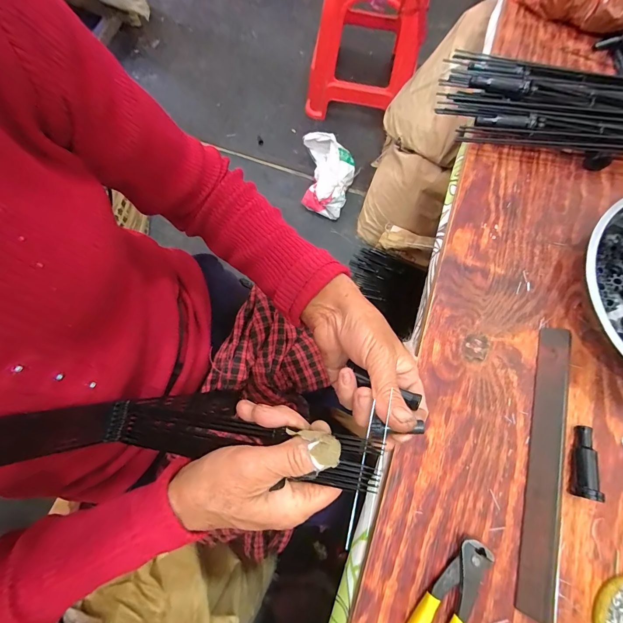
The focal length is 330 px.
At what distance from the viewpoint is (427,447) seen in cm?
33.4

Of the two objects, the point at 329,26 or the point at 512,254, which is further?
the point at 329,26

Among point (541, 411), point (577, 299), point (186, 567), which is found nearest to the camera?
point (541, 411)

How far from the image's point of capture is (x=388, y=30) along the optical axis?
1.34m

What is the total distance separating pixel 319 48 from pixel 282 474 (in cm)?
141.4

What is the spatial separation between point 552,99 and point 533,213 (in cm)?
14.6

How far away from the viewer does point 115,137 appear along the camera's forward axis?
23.5 centimetres

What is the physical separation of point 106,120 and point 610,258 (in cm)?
50.9

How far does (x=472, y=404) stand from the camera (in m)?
0.35

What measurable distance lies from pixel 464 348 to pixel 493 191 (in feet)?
0.68

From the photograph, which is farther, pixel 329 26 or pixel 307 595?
pixel 329 26

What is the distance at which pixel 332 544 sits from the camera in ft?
3.20

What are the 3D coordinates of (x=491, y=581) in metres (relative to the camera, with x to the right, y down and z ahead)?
(0.165, 0.248, 0.305)

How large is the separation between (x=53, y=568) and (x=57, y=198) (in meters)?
0.25

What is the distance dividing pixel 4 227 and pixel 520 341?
1.446 ft

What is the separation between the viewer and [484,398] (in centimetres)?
34.8

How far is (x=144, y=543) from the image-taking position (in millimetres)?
223

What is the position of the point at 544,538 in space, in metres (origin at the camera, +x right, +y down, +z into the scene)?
(0.214, 0.209, 0.306)

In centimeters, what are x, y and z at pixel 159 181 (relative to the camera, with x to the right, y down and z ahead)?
(-13.0, -11.1, 28.4)

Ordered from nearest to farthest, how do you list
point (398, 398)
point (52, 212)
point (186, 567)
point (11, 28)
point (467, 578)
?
1. point (11, 28)
2. point (52, 212)
3. point (398, 398)
4. point (467, 578)
5. point (186, 567)

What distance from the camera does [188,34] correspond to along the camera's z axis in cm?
146.1

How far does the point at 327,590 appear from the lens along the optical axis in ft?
2.98

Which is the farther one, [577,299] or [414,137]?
[414,137]
